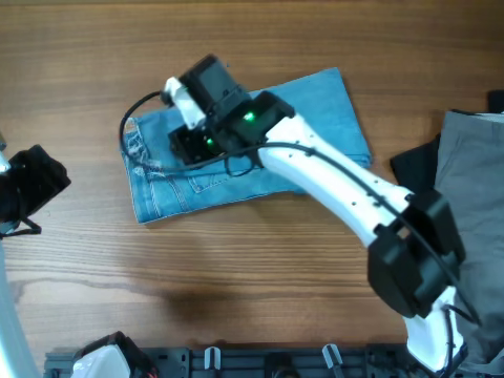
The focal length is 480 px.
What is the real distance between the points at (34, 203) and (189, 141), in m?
0.23
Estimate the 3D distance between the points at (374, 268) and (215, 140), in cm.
29.6
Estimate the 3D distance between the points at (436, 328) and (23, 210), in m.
0.52
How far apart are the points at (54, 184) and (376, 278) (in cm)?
40.7
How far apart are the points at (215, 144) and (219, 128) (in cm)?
3.6
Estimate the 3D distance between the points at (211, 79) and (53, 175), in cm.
24.0
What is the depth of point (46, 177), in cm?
59.9
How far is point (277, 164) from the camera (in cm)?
55.4
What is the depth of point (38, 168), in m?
0.60
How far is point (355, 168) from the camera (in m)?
0.51
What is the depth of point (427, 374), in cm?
69.2
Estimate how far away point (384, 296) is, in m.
0.53
